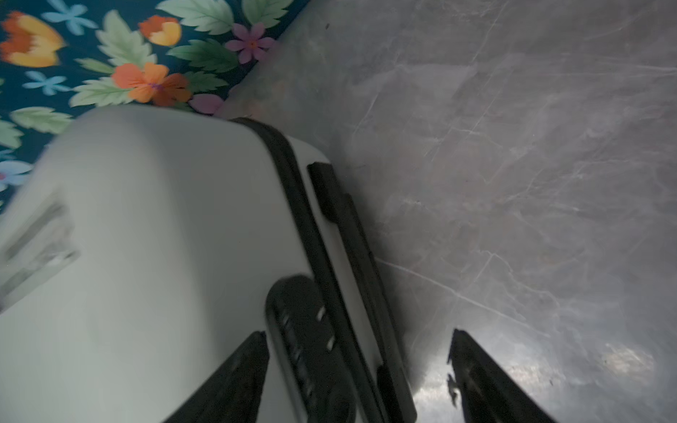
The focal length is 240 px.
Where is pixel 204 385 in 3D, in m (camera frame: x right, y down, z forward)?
(-0.036, 0.044, 0.070)

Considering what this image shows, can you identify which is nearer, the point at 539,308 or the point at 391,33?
the point at 539,308

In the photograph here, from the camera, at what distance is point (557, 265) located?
185 millimetres

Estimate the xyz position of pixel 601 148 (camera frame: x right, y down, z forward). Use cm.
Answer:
(19.7, -4.4, 16.5)

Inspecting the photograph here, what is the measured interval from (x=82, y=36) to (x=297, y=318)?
35.0cm

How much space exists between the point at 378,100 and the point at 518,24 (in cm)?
12.9

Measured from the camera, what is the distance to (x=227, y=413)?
0.07 meters

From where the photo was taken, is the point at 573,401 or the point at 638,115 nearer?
the point at 638,115

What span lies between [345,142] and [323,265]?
0.506 feet

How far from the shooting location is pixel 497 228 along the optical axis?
0.21m

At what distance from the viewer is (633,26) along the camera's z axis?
0.15 meters

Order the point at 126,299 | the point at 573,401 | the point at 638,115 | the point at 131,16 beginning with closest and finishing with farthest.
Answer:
the point at 126,299
the point at 638,115
the point at 573,401
the point at 131,16

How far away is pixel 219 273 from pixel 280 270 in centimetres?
3.4

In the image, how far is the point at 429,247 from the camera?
0.780 feet

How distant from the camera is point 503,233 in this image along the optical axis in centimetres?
20.3

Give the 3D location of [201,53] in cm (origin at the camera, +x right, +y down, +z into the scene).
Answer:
(-17.4, -18.9, 32.0)

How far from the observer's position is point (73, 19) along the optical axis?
24.9cm

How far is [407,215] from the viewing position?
24.7 cm

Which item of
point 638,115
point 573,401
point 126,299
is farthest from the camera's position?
point 573,401

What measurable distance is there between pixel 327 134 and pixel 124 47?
241mm

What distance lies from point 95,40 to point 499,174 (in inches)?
16.63

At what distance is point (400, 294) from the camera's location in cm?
25.8

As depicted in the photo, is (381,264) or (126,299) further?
(381,264)
